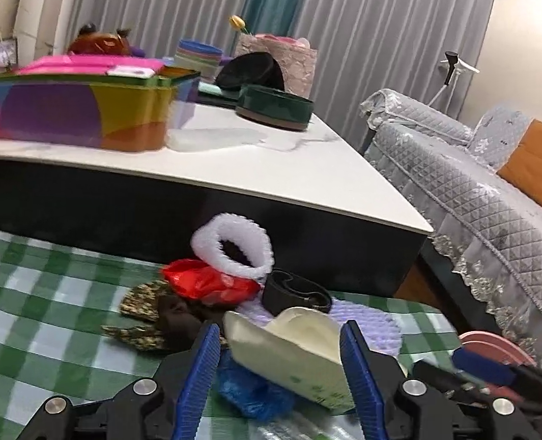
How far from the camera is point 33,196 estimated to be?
0.247 m

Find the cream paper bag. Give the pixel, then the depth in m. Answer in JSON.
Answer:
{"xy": [296, 350], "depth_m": 0.145}

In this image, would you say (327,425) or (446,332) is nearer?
(327,425)

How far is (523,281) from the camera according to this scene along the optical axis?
0.587 m

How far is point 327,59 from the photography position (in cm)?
190.0

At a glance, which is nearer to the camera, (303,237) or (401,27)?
(303,237)

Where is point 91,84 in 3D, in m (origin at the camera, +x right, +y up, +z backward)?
(-0.168, 0.131, -0.239)

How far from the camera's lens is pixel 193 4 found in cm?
162.7

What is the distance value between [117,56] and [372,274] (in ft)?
1.436

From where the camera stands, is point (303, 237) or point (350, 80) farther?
point (350, 80)

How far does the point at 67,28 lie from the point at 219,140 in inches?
78.87

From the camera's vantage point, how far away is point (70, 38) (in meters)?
1.556

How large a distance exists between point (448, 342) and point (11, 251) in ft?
1.633

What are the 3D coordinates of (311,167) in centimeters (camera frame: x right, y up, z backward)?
(4.9, 6.4, -37.7)

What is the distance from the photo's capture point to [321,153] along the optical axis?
0.461m

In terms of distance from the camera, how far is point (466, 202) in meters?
0.861

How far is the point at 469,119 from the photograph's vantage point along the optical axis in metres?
1.931

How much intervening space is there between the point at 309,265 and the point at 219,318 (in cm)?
12.5
